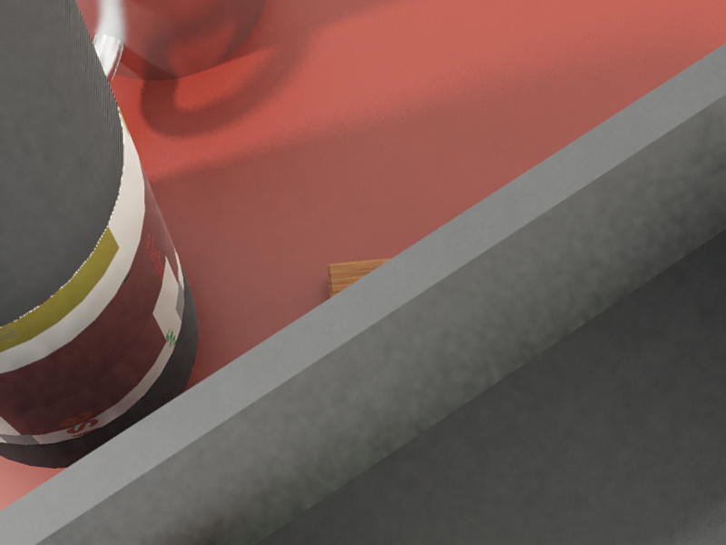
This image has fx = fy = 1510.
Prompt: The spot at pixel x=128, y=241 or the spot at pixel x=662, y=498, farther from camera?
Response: the spot at pixel x=662, y=498

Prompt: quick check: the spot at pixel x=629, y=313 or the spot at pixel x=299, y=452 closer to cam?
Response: the spot at pixel x=299, y=452

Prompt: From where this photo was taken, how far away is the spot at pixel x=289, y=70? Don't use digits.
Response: fifty-two centimetres

